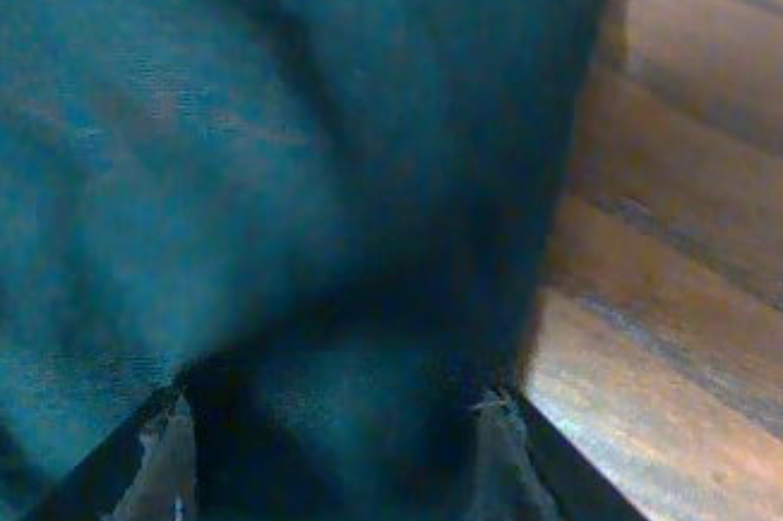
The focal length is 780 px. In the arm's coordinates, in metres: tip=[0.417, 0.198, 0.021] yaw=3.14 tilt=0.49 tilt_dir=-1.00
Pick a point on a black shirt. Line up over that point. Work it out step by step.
Black shirt: at (56, 97)
Going straight down, the gripper lands at: (374, 399)
Error right in the image ≈ -0.052 m
Error up in the image ≈ 0.045 m
Image right, in the arm's axes = (cos(yaw), sin(yaw)) = (cos(3.14), sin(3.14)) = (-1.000, 0.002)
Image up, in the arm's axes = (-sin(yaw), cos(yaw)) = (-0.002, -1.000)
Move = error right * image right + error up * image up = -0.052 * (-1.000, 0.002) + 0.045 * (-0.002, -1.000) = (0.052, -0.045) m
Goal = tip + move = (0.417, 0.198) + (0.052, -0.045) = (0.469, 0.153) m
Length of the move = sqrt(0.052^2 + (-0.045)^2) = 0.069 m
Lined up before moving (within 0.02 m)? 0.069 >= 0.02, so no
